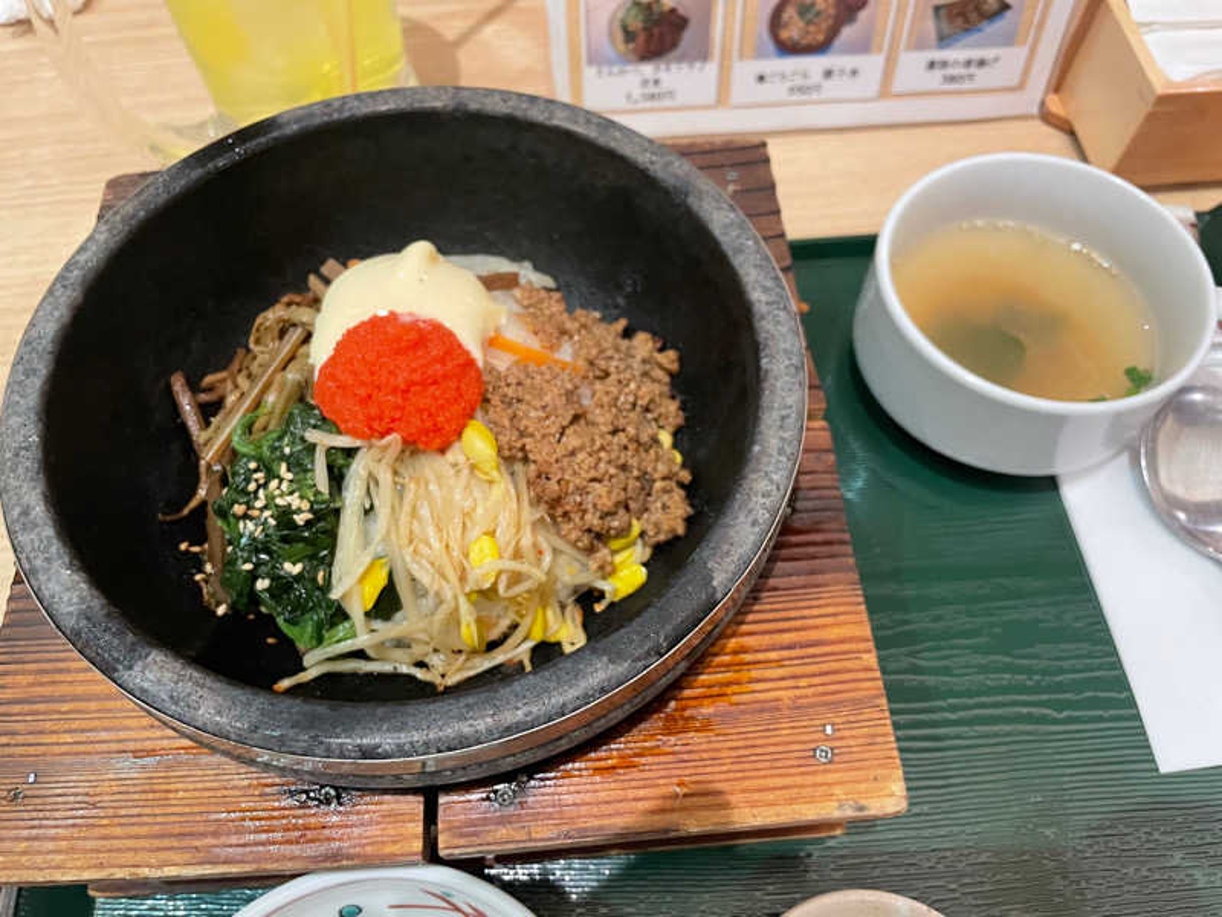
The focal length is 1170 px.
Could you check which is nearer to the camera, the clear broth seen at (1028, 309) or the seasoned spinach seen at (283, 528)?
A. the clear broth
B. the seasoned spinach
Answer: B
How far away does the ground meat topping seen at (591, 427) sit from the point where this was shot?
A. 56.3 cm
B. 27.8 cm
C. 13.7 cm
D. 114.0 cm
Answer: B
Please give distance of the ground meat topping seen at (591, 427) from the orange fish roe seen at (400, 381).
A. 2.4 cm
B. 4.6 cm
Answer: B
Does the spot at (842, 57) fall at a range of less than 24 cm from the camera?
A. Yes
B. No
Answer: B
